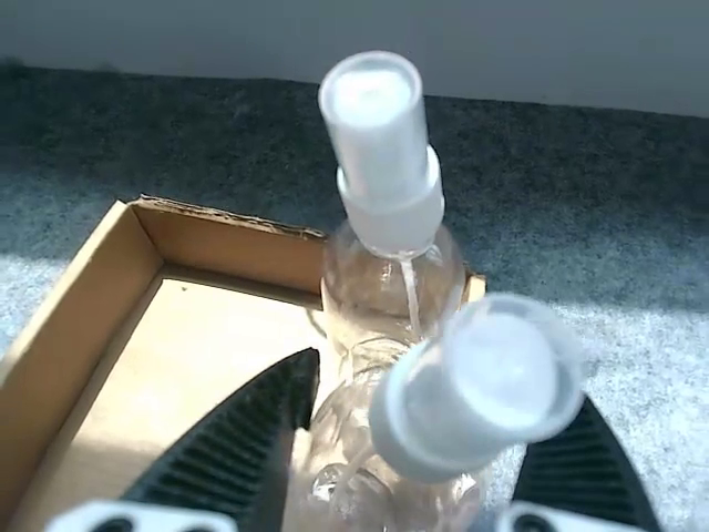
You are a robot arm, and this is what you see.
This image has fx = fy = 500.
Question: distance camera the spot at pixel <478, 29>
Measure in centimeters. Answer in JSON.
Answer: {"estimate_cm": 28}

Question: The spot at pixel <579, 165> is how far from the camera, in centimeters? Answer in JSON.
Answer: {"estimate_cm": 29}

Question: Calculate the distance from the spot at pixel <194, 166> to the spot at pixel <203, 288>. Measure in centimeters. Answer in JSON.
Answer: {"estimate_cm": 8}

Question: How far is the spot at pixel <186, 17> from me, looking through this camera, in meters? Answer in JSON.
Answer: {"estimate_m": 0.29}

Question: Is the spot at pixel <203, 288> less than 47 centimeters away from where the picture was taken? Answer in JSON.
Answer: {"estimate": true}

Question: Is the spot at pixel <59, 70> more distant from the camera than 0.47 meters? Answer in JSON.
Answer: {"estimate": false}

